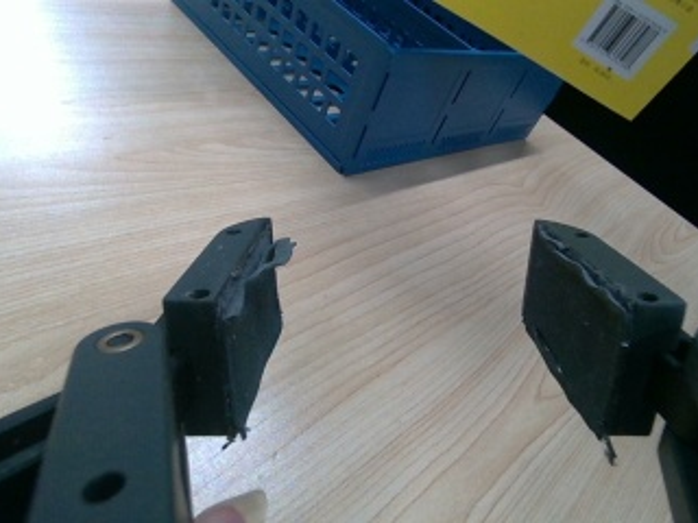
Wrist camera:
greater camera distance (the point at [494, 229], the barcode label at [627, 33])	the point at [494, 229]
the point at [544, 288] distance to camera	10.2 centimeters
distance the point at [452, 214] to the barcode label at [627, 33]	14.8 centimeters
